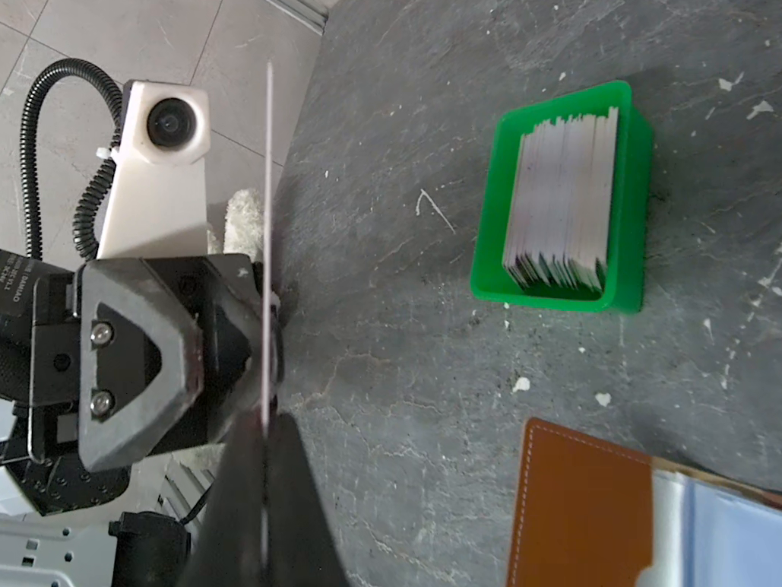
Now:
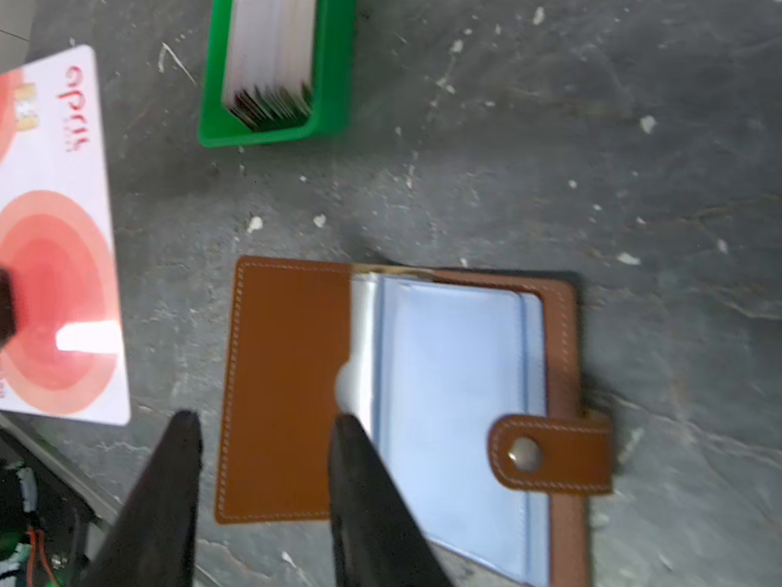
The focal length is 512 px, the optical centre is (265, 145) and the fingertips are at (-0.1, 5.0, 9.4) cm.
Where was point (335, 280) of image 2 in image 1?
[636, 470]
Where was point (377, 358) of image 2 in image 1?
[687, 572]
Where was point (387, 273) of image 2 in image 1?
[699, 478]
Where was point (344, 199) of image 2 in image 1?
[635, 383]
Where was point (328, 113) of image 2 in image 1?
[622, 292]
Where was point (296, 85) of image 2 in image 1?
[588, 260]
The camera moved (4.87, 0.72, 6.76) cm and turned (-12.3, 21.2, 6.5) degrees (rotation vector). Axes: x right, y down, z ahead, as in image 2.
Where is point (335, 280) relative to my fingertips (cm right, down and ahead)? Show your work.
Same point in image 1: (636, 470)
Lens distortion: small
With the camera's turn undone = (636, 470) rotated by (12.3, -21.2, -6.5) degrees = (401, 271)
Shift in x = 401 - 335 = 66 px
Pixels from centre = 401 - 265 = 136 px
Depth = (focal length * move right - pixels from centre * move ahead) / shift = (512 * 4.87 - 136 * 6.76) / 66 = (2493.44 - 919.36) / 66 = 1574.08 / 66 = 23.8 cm
Right of the camera ~ 3.2 cm
Down from the camera ~ 5.9 cm
Offset = (right, down, depth) - fingertips = (3.2, 5.9, 23.8) - (-0.1, 5.0, 9.4) = (3.3, 0.9, 14.4) cm
Between the fingers? no
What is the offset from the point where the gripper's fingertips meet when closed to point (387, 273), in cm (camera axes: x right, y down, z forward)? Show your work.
Same point in image 1: (699, 478)
Lens distortion: small
With the camera's turn undone = (699, 478) rotated by (12.3, -21.2, -6.5) degrees = (440, 266)
Shift in x = 440 - 387 = 53 px
Pixels from centre = 440 - 265 = 175 px
Depth = (focal length * move right - pixels from centre * move ahead) / shift = (512 * 4.87 - 175 * 6.76) / 53 = (2493.44 - 1183) / 53 = 1310.44 / 53 = 24.7 cm
Right of the camera ~ 5.9 cm
Down from the camera ~ 5.8 cm
Offset = (right, down, depth) - fingertips = (5.9, 5.8, 24.7) - (-0.1, 5.0, 9.4) = (6.0, 0.8, 15.3) cm
Between the fingers? no
